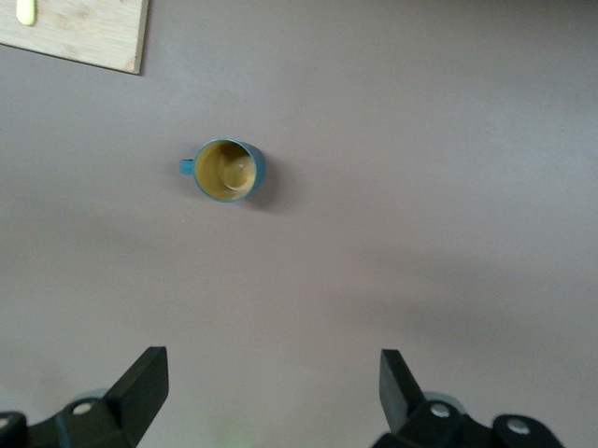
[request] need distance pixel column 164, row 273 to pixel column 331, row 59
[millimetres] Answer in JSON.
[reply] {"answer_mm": 423}
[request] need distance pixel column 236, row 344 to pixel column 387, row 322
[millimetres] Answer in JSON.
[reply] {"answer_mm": 255}
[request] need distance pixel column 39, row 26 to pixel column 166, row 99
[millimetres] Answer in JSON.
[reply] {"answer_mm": 201}
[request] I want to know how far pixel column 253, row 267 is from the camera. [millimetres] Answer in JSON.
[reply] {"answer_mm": 584}
